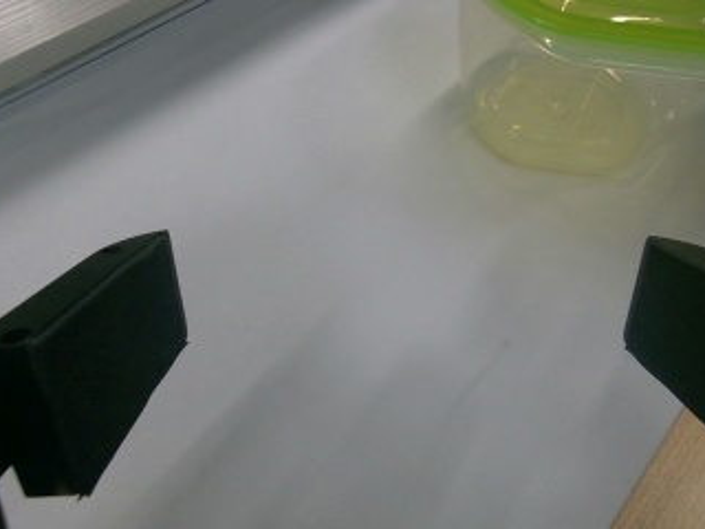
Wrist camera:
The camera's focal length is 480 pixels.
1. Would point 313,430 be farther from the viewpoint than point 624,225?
no
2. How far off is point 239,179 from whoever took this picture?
0.165 m
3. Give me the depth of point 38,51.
0.181 m
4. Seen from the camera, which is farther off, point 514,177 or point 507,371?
point 514,177
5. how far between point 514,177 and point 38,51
0.180 m
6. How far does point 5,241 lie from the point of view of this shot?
0.153 m
